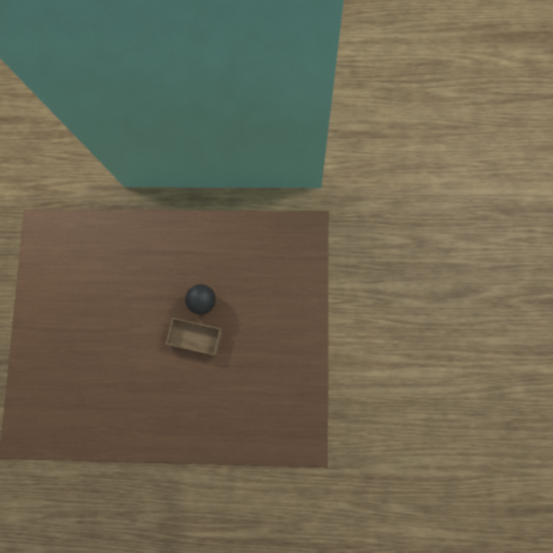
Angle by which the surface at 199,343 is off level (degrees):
0
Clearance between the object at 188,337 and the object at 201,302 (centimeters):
1.9
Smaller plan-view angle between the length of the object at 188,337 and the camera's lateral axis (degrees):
12
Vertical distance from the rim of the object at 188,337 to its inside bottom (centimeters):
2.5
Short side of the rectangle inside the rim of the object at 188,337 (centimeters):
5.5
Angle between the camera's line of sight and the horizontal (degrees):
80
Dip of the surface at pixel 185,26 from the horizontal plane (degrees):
90
